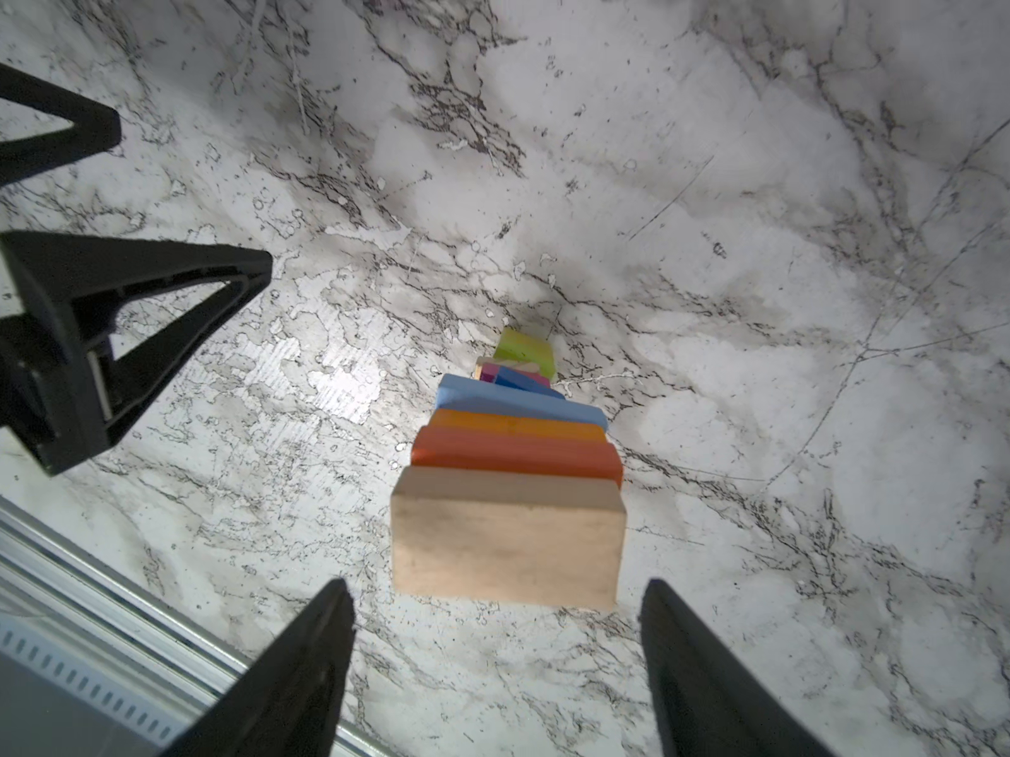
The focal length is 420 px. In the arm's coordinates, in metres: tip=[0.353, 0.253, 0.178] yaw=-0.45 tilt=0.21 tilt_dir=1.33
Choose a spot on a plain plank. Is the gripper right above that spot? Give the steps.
Plain plank: pixel (507, 537)
Spot straight below the gripper: (497, 559)
Offset right in the picture ≈ 0.003 m
Offset up in the picture ≈ 0.006 m
Picture right, in the arm's axes = (cos(yaw), sin(yaw)) = (cos(-0.45), sin(-0.45)) = (0.900, -0.435)
Picture up, in the arm's axes = (-sin(yaw), cos(yaw)) = (0.435, 0.900)
Move = offset right * picture right + offset up * picture up = 0.003 * (0.900, -0.435) + 0.006 * (0.435, 0.900) = (0.005, 0.004) m
Goal = tip + move = (0.353, 0.253) + (0.005, 0.004) = (0.358, 0.257) m
Length of the move = sqrt(0.005^2 + 0.004^2) = 0.006 m
Lined up (within 0.02 m)? 0.006 < 0.02, so yes
